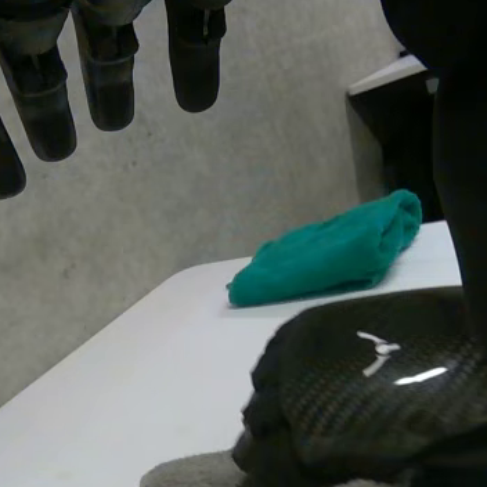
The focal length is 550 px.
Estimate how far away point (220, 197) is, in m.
1.137
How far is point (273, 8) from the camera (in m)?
1.349
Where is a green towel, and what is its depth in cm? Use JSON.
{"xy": [347, 251], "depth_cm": 60.5}
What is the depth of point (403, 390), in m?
0.211
